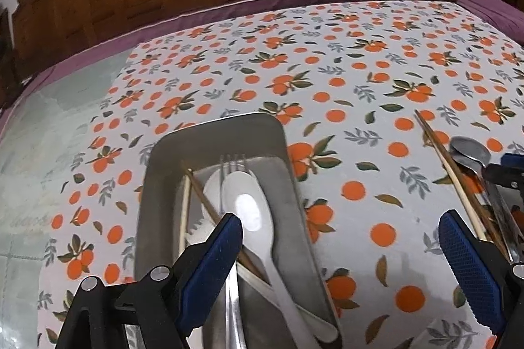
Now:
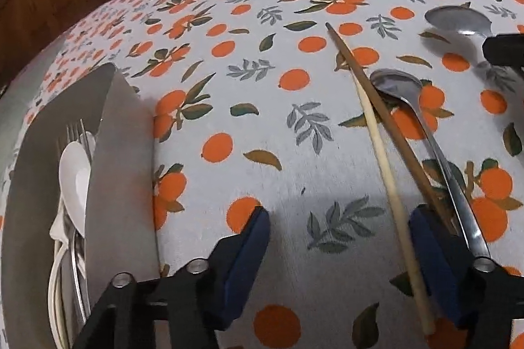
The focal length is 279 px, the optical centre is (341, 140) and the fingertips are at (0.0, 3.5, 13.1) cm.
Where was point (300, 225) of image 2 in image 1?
[418, 239]
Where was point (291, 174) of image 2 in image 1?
[409, 210]
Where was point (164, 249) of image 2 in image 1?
[320, 257]
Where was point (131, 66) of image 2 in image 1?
[238, 110]
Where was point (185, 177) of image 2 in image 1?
[330, 208]
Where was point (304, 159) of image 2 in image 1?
[415, 202]
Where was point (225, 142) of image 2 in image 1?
[359, 187]
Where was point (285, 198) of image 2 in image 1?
[407, 224]
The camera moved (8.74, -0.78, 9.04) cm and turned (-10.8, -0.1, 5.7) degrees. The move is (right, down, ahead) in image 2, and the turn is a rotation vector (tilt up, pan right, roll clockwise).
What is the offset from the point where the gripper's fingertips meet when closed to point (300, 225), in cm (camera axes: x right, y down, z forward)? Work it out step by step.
Same point in image 1: (418, 239)
Lens distortion: too large to triangulate
Estimated depth ≈ 12.7 cm
Right of the camera = (x - centre x) · depth / focal length = (300 - 341) · 12.7 / 279 = -1.9 cm
Down from the camera = (y - centre y) · depth / focal length = (225 - 140) · 12.7 / 279 = 3.9 cm
Offset = (right, down, depth) - fingertips = (-1.9, 3.9, 12.7) - (0.0, 3.5, 13.1) = (-1.9, 0.4, -0.4) cm
Is that point where the fingertips would close? yes
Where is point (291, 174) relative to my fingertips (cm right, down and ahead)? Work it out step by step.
Same point in image 1: (409, 210)
Lens distortion: small
Corrected for the turn = (409, 210) rotated by (10.8, 0.1, -5.7) degrees = (412, 149)
Parallax in x = 412 - 291 = 121 px
Pixels from centre = 412 - 341 = 71 px
Depth = (focal length · move right - pixels from centre · move ahead) / parallax = (279 · 8.74 - 71 · 9.04) / 121 = (2438.46 - 641.84) / 121 = 1796.62 / 121 = 14.8 cm
Right of the camera = (x - centre x) · depth / focal length = (291 - 341) · 14.8 / 279 = -2.7 cm
Down from the camera = (y - centre y) · depth / focal length = (174 - 140) · 14.8 / 279 = 1.8 cm
Offset = (right, down, depth) - fingertips = (-2.7, 1.8, 14.8) - (0.0, 3.5, 13.1) = (-2.7, -1.7, 1.7) cm
Is that point where the fingertips would close? no
